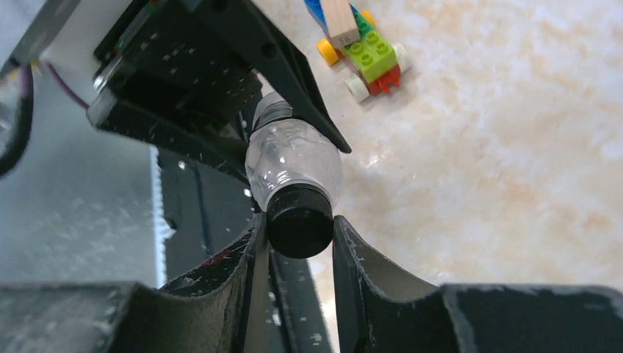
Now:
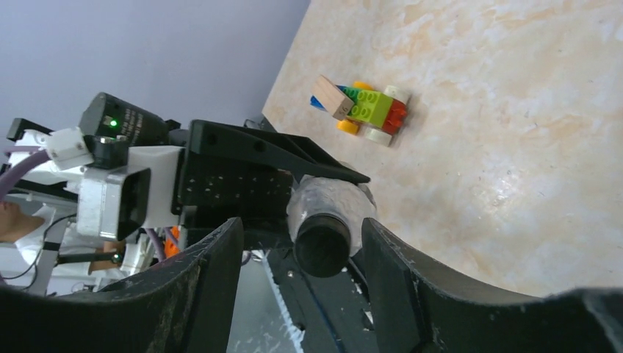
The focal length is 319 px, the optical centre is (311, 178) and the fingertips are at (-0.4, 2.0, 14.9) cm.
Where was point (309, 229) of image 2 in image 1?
[298, 207]
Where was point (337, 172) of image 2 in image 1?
[329, 130]
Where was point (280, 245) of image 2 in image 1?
[222, 167]
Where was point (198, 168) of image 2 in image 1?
[172, 24]
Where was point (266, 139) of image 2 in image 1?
[278, 44]
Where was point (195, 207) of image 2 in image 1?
[135, 68]
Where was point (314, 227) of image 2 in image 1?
[304, 207]
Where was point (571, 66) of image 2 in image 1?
[558, 146]
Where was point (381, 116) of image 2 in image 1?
[376, 72]
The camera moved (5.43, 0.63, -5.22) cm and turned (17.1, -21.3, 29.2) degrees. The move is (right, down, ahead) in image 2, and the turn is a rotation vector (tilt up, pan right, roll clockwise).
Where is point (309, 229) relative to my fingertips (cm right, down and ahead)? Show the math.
Same point in image 1: (298, 207)
Lens distortion: small
Without the rotation = (298, 207) rotated by (-17.1, 21.3, -29.2) degrees = (465, 281)
Shift in x = 465 - 309 = 156 px
Pixels from centre = 465 - 311 = 154 px
Depth = (focal length * move right - pixels from centre * move ahead) / shift = (319 * 5.43 - 154 * (-5.22)) / 156 = (1732.17 - (-803.88)) / 156 = 2536.05 / 156 = 16.3 cm
Right of the camera = (x - centre x) * depth / focal length = (309 - 311) * 16.3 / 319 = -0.1 cm
Down from the camera = (y - centre y) * depth / focal length = (229 - 178) * 16.3 / 319 = 2.6 cm
From the fingertips = (right, down, depth) - fingertips = (-0.1, 2.6, 16.3) - (-0.4, 2.0, 14.9) = (0.3, 0.6, 1.4) cm
Between the fingers? maybe
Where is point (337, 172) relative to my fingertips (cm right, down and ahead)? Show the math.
Same point in image 1: (329, 130)
Lens distortion: small
Without the rotation = (329, 130) rotated by (-17.1, 21.3, -29.2) degrees = (448, 188)
Shift in x = 448 - 337 = 111 px
Pixels from centre = 448 - 311 = 137 px
Depth = (focal length * move right - pixels from centre * move ahead) / shift = (319 * 5.43 - 137 * (-5.22)) / 111 = (1732.17 - (-715.14)) / 111 = 2447.31 / 111 = 22.0 cm
Right of the camera = (x - centre x) * depth / focal length = (337 - 311) * 22.0 / 319 = 1.8 cm
Down from the camera = (y - centre y) * depth / focal length = (172 - 178) * 22.0 / 319 = -0.4 cm
From the fingertips = (right, down, depth) - fingertips = (1.8, -0.4, 22.0) - (-0.4, 2.0, 14.9) = (2.2, -2.4, 7.1) cm
Between the fingers? no
